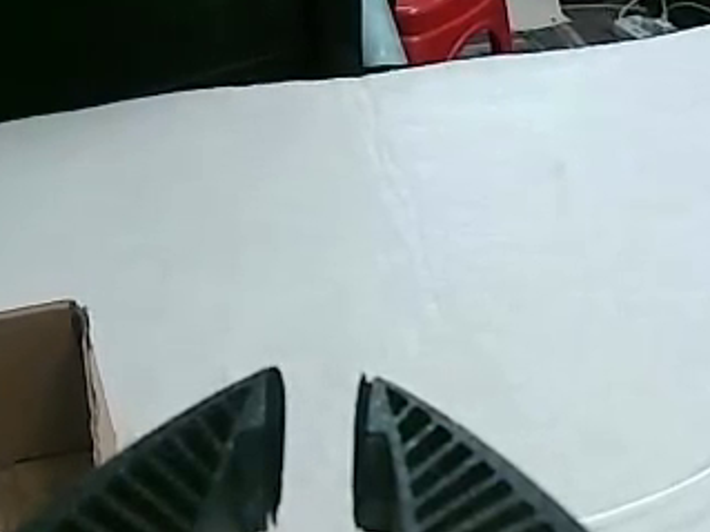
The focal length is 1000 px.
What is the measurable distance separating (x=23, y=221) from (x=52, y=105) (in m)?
0.25

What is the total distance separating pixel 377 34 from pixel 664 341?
0.42 metres

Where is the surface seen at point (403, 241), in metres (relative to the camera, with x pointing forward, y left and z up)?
(0.361, -0.018, 0.009)

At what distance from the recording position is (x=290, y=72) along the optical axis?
0.66 m

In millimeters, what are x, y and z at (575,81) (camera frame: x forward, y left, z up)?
(448, -98, 83)

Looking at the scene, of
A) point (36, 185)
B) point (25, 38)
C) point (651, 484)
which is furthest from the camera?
point (25, 38)

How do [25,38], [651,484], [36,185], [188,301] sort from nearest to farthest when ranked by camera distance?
[651,484]
[188,301]
[36,185]
[25,38]

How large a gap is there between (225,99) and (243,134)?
0.04 metres

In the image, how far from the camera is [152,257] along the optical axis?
0.36 metres

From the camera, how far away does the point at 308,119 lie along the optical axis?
17.21 inches

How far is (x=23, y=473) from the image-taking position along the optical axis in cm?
28.1

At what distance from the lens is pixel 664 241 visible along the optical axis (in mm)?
351

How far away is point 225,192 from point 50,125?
0.10 metres

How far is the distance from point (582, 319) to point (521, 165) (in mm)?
93

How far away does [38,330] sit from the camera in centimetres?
26.0

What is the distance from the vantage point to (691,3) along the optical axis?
2.12 meters

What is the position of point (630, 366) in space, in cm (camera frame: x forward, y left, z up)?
(30.3, -8.3, -3.0)

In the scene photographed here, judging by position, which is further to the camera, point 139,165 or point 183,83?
point 183,83

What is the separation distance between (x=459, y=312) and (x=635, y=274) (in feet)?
0.20

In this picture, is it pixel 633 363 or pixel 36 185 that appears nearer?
pixel 633 363

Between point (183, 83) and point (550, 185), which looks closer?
point (550, 185)

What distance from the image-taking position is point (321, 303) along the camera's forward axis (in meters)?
0.34

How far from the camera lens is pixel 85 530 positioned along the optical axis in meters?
0.10
